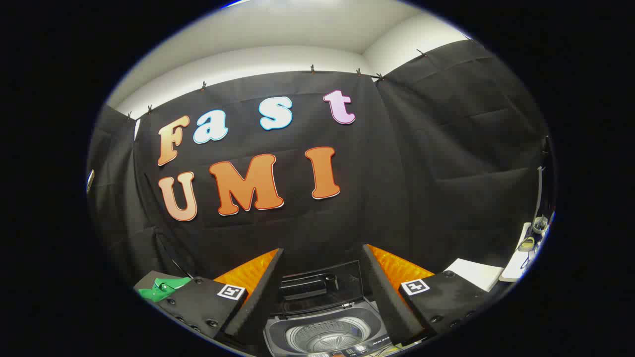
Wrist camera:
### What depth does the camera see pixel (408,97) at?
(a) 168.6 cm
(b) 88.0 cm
(b)

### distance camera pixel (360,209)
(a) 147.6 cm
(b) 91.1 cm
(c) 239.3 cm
(b)

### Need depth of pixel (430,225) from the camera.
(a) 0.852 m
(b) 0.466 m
(a)

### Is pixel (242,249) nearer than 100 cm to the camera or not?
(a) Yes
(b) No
(a)

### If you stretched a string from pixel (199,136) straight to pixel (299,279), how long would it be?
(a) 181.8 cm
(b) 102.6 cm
(b)

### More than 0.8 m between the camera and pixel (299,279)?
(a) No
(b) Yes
(a)

